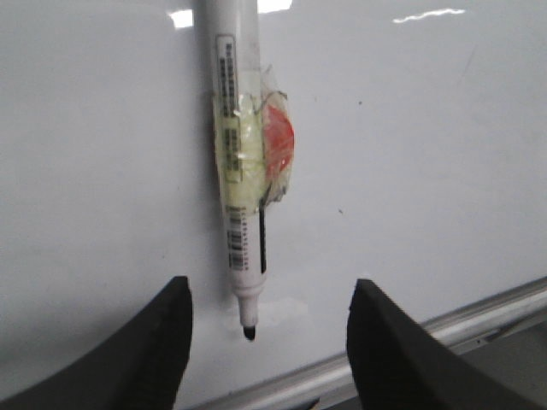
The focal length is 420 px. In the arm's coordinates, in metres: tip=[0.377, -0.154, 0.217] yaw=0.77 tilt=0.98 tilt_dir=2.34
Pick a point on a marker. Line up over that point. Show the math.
Marker: pixel (232, 17)
Spot straight below the gripper: (265, 385)
Offset right in the image ≈ -0.014 m
Offset up in the image ≈ 0.072 m
Image right, in the arm's axes = (cos(yaw), sin(yaw)) = (cos(0.77), sin(0.77)) = (0.718, 0.696)
Image up, in the arm's axes = (-sin(yaw), cos(yaw)) = (-0.696, 0.718)
Move = offset right × image right + offset up × image up = -0.014 × (0.718, 0.696) + 0.072 × (-0.696, 0.718) = (-0.060, 0.042) m
Goal = tip + move = (0.377, -0.154) + (-0.060, 0.042) = (0.317, -0.112) m
Length of the move = √((-0.060)² + 0.042²) = 0.073 m
Lined up to begin with (within 0.02 m)? 0.073 ≥ 0.02, so no
